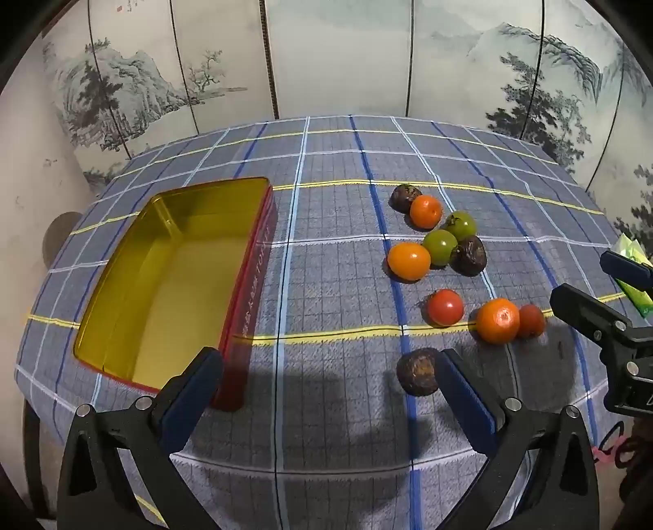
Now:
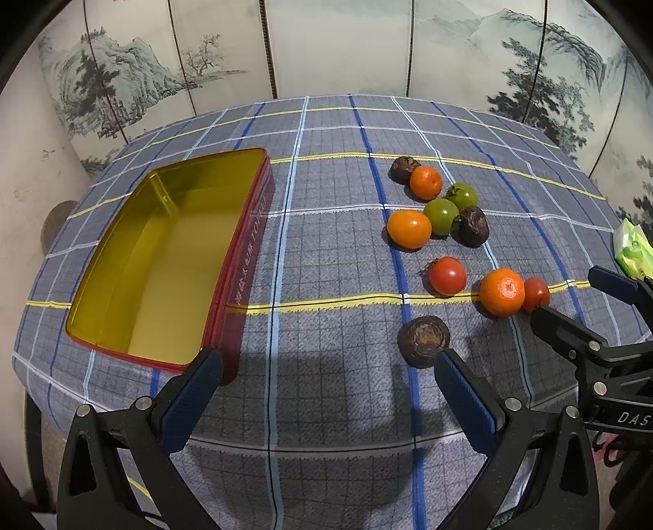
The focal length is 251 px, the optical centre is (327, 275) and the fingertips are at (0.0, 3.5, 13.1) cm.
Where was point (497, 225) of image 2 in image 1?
[495, 251]
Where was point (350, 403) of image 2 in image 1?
[352, 430]
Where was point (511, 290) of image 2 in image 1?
[506, 319]
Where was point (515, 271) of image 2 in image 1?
[511, 298]
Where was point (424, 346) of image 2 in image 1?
[422, 377]
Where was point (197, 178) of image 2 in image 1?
[201, 204]
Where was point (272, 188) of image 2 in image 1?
[274, 217]
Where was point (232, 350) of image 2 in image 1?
[238, 378]
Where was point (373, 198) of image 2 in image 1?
[374, 228]
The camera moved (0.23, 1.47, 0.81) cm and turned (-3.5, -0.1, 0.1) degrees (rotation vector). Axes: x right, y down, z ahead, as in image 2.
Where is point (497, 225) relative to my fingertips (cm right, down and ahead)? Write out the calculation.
In image 1: (495, 251)
Lens distortion: too large to triangulate
Depth ≈ 23.4 cm
Right of the camera ≈ 19.4 cm
Down from the camera ≈ -5.7 cm
Offset = (right, down, depth) − fingertips = (19.4, -5.7, 23.4) − (0.0, 3.5, 13.1) = (19.4, -9.2, 10.3) cm
Would the fingertips close on that exact spot? no
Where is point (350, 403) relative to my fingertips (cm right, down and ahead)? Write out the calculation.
In image 1: (352, 430)
Lens distortion: too large to triangulate
Depth ≈ 14.8 cm
Right of the camera ≈ 1.5 cm
Down from the camera ≈ 8.3 cm
Offset = (right, down, depth) − fingertips = (1.5, 8.3, 14.8) − (0.0, 3.5, 13.1) = (1.5, 4.8, 1.7) cm
Would the fingertips close on that exact spot? no
